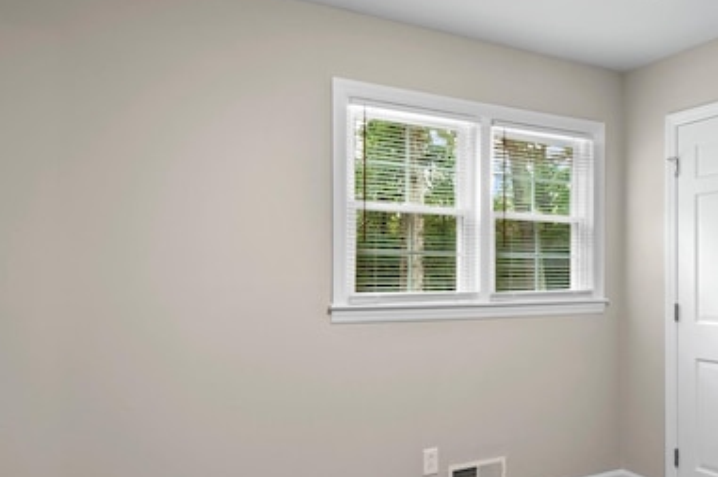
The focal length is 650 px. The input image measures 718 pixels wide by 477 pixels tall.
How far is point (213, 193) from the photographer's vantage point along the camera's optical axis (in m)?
2.86

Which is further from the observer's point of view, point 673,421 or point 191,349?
point 673,421

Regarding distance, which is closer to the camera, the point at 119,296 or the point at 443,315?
the point at 119,296

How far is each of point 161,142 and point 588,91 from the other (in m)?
2.38

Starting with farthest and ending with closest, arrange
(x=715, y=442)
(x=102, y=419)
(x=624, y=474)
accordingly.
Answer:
(x=624, y=474) > (x=715, y=442) > (x=102, y=419)

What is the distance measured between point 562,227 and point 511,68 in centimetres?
95

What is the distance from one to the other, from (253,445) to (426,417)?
851 millimetres

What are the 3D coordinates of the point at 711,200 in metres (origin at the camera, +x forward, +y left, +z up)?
(3.20, -1.83, 0.20)

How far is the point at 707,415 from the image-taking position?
317cm

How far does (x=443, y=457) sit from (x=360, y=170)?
4.86ft

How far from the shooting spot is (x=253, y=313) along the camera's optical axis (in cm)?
289

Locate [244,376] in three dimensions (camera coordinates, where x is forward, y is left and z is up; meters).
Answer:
(2.87, 0.48, -0.59)

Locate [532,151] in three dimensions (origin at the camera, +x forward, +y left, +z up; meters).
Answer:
(3.63, -0.98, 0.49)

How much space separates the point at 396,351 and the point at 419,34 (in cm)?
156

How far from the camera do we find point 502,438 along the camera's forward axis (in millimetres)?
3366

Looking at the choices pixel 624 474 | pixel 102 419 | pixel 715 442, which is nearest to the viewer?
pixel 102 419

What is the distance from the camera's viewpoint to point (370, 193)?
3.19 metres

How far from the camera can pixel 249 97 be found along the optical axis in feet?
9.63

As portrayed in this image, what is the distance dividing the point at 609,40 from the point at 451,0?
961 mm

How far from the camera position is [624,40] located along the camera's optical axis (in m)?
3.30

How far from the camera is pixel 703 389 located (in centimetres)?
320

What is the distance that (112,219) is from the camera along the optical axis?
2693mm
